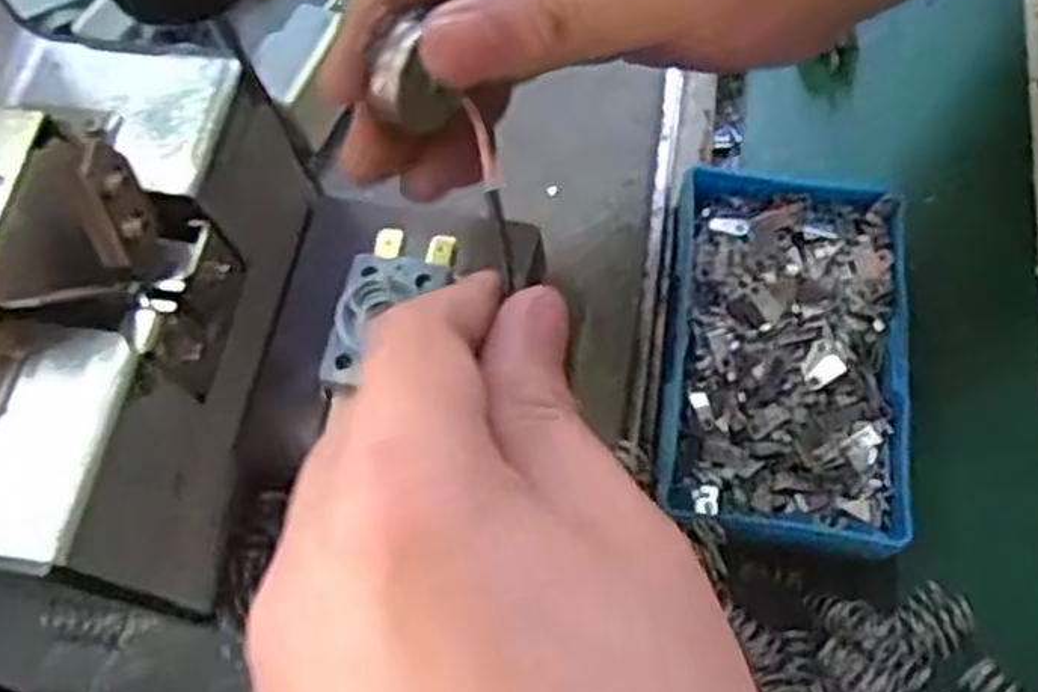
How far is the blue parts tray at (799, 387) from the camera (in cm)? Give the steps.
Endpoints: (785, 177), (785, 547)
Actual size ≈ 11.3 cm
Size in pixels = 547 − 177 = 370 px
Focal length ≈ 1000 px
Distance from the camera = focal length × actual size / size in pixels = 1000 × 11.3 / 370 = 30.5 cm
